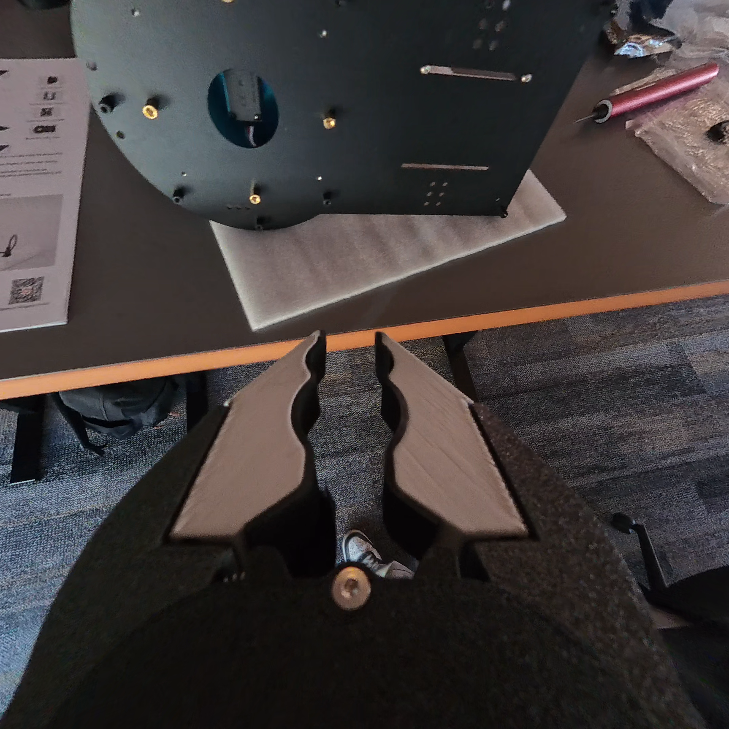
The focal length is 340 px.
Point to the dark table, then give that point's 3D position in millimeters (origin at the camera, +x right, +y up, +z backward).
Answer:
(148, 269), at (-161, 70, -249)

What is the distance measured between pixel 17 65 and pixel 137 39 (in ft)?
0.904

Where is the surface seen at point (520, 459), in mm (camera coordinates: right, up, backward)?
(36, -22, -79)

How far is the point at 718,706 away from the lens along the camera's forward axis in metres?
0.198

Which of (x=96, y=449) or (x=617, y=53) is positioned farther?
(x=96, y=449)

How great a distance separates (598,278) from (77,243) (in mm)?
411

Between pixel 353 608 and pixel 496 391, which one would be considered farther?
pixel 496 391

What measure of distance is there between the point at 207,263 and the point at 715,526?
75.02 inches

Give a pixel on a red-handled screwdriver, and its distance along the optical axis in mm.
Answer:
(661, 92), 359 mm

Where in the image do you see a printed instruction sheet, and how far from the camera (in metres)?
(7, 191), 0.260 metres

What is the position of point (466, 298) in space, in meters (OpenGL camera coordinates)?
(0.079, 0.051, -0.267)

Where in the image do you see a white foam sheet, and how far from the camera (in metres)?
[371, 252], 0.269 metres

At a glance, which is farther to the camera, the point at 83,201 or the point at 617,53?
the point at 617,53

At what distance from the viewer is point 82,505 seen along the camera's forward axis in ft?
3.674

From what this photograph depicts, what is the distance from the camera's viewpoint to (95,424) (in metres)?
1.022

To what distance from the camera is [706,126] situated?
1.211 feet

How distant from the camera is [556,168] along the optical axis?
32.7cm

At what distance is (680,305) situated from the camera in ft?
5.425

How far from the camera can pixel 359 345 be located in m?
0.266

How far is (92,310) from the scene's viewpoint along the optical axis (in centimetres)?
23.4

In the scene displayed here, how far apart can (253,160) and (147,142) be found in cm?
6.1

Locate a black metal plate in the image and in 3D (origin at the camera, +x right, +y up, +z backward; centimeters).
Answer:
(345,107), at (-1.2, 15.6, -20.9)

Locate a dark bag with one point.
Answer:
[117, 405]
